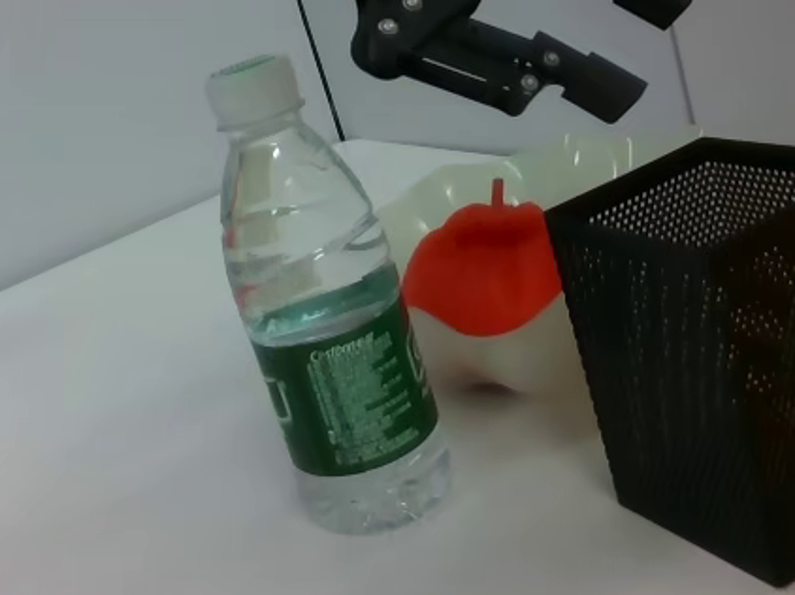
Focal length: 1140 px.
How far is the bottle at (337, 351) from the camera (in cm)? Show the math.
Actual size ~ 17.8 cm
Edge pixels: (242, 62), (395, 525)
Size in the image = sqrt((395 - 242)**2 + (525 - 62)**2) = 488 px
Depth = focal length * actual size / size in the image = 1140 * 17.8 / 488 = 41.6 cm
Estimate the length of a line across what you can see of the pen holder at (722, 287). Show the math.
Actual size ~ 13.1 cm
Edge pixels: (705, 548), (720, 141)
Size in the image = sqrt((720 - 705)**2 + (548 - 141)**2) = 407 px
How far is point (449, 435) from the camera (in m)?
0.475
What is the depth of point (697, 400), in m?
0.334
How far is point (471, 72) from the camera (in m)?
0.320
